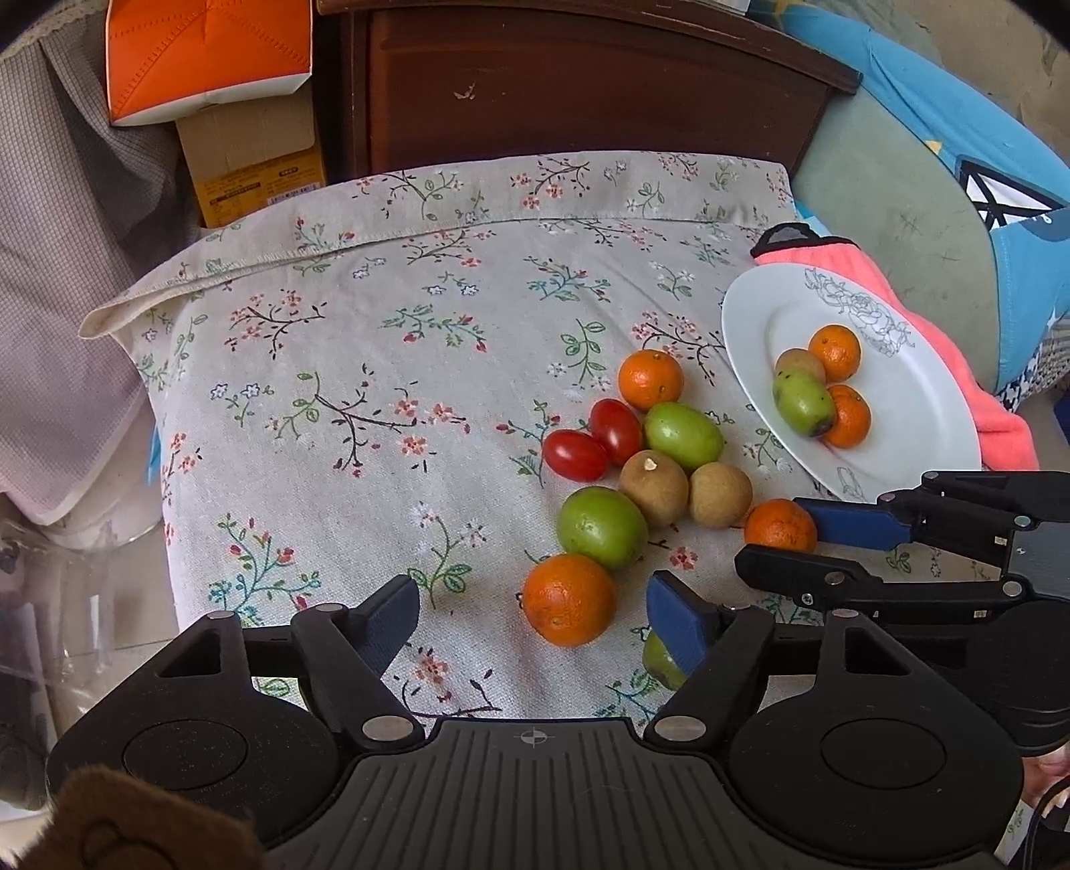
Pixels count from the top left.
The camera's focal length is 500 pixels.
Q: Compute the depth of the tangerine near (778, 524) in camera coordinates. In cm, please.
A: 17.9
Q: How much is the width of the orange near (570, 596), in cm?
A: 3.1
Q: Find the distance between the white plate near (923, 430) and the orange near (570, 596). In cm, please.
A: 26.4
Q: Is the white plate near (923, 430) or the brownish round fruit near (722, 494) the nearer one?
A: brownish round fruit
